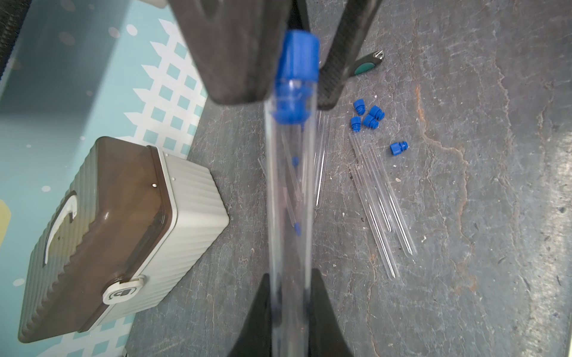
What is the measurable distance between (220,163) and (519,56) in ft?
1.703

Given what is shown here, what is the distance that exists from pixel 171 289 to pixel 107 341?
9.95 inches

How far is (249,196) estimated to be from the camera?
41.6 centimetres

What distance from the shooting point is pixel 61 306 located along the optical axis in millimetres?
302

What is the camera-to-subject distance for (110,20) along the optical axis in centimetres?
44.5

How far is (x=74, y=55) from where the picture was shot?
416 millimetres

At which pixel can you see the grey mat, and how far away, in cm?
[464, 278], 21.7 cm

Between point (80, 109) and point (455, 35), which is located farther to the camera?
point (80, 109)

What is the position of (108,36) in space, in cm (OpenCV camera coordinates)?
(-40.4, -28.9, 44.7)

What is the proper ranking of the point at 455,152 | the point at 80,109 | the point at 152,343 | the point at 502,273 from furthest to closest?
the point at 152,343
the point at 80,109
the point at 455,152
the point at 502,273

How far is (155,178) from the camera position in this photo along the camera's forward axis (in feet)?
1.119

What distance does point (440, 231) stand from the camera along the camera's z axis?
237 millimetres

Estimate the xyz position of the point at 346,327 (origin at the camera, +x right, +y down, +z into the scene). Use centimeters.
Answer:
(7.7, 19.3, 26.8)

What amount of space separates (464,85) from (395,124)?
88mm

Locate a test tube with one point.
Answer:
(289, 201)

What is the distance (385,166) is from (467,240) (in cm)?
11.9

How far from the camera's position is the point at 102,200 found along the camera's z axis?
0.864 ft

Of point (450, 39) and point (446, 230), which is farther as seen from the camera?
point (450, 39)

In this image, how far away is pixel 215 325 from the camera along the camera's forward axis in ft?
1.276
